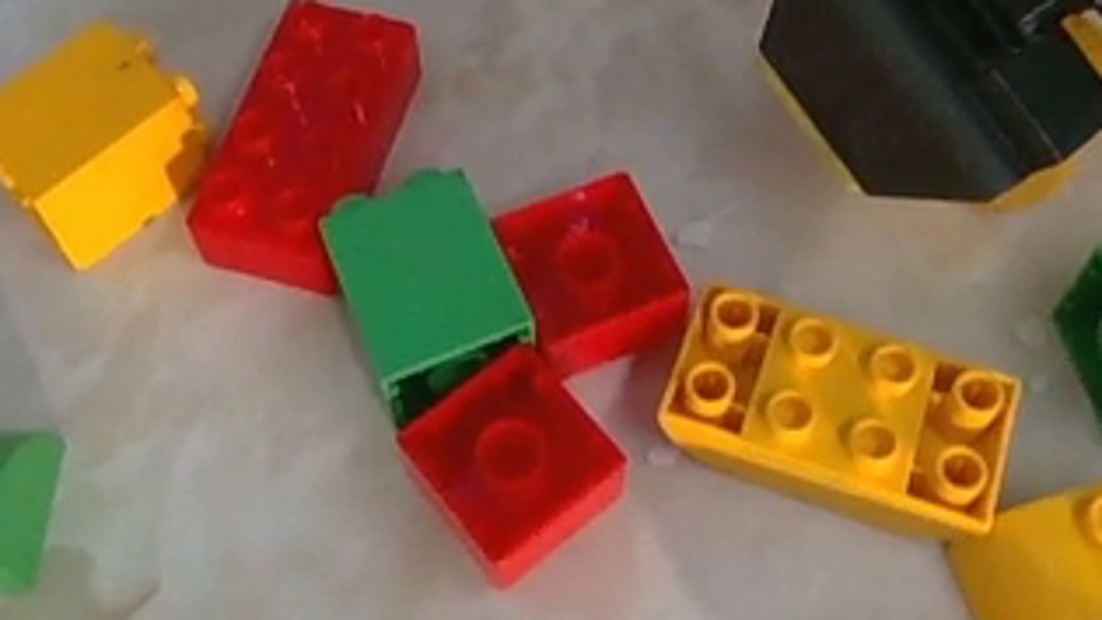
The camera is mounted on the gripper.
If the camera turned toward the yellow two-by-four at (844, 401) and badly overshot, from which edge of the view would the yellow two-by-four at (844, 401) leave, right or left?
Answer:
left
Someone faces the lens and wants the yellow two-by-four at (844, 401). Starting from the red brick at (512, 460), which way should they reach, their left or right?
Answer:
left
